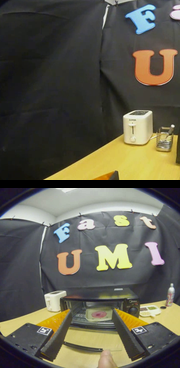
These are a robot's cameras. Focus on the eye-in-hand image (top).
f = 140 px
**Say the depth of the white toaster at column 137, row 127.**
about 543 mm

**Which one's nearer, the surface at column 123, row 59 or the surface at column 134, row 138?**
the surface at column 134, row 138

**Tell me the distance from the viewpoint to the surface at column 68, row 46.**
about 889 mm

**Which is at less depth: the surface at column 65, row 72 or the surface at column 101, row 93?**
the surface at column 65, row 72

